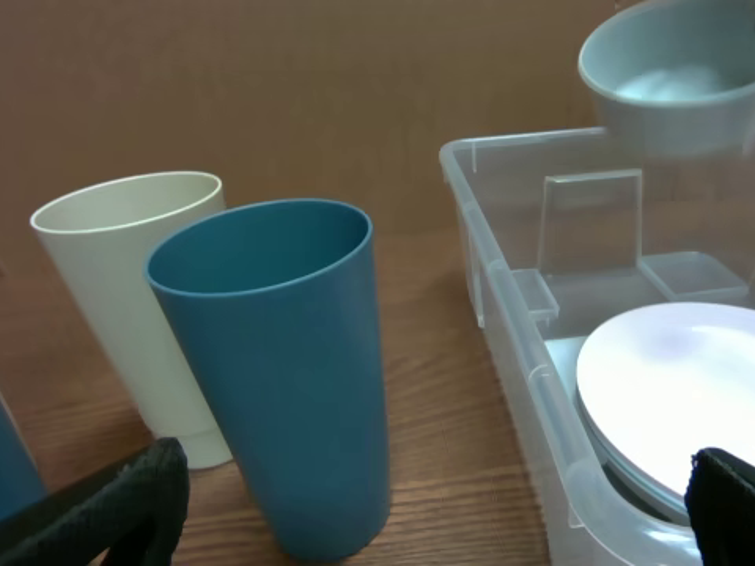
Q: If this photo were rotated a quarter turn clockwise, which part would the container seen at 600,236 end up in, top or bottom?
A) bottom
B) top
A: A) bottom
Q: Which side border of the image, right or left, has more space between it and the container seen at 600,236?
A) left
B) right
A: A) left
